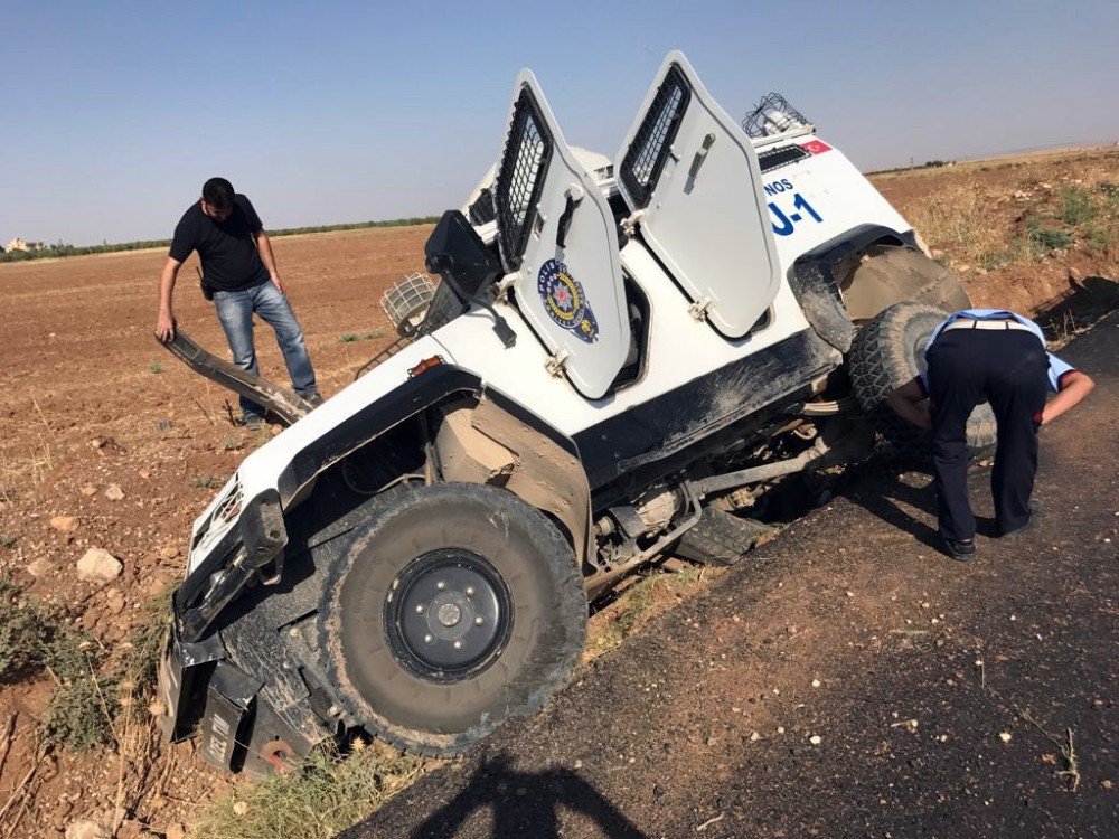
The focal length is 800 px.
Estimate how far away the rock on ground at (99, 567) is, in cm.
553.5
